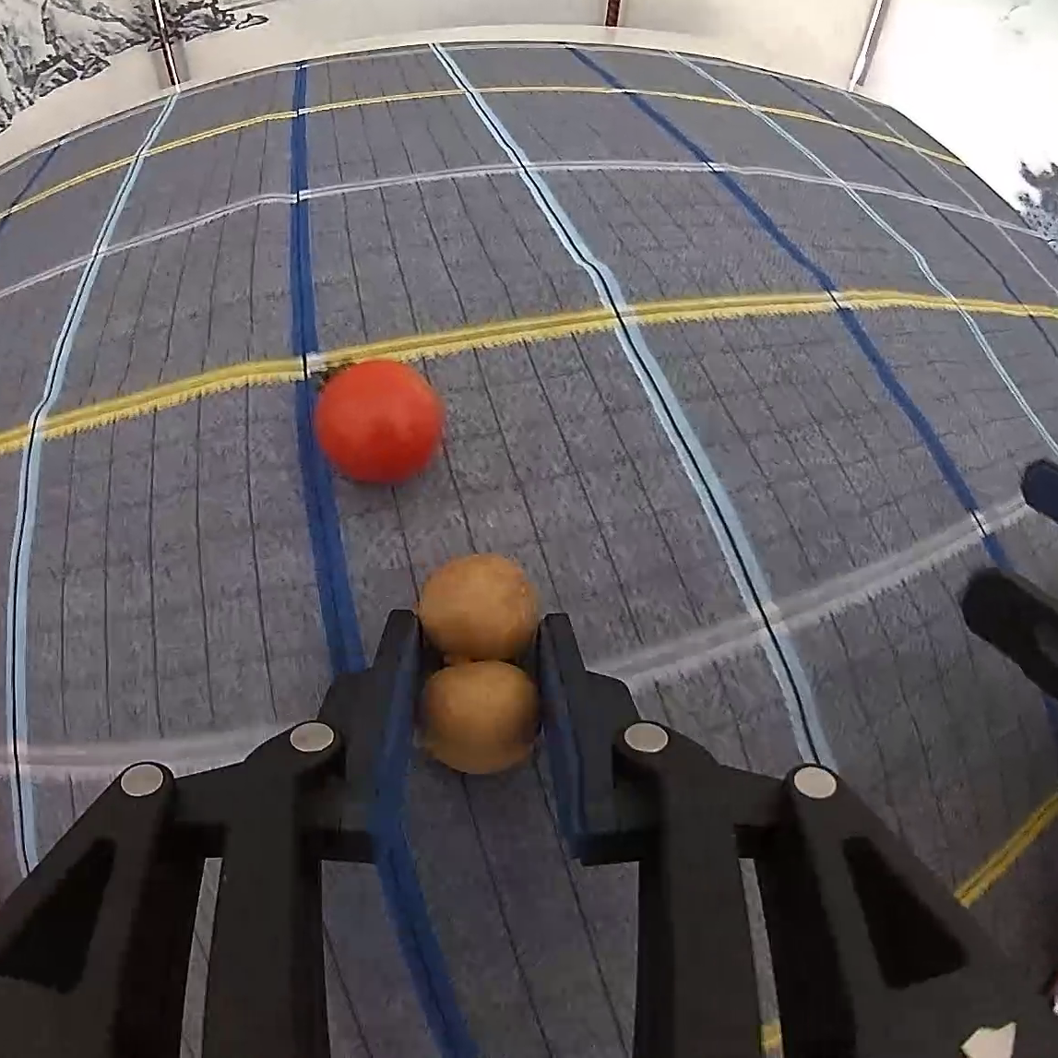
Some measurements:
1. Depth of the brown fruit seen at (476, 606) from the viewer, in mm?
Approximately 110 mm.
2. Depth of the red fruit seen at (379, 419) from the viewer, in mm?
Approximately 130 mm.
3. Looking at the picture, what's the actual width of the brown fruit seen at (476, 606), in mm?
24 mm
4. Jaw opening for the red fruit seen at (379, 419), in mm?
Approximately 31 mm.
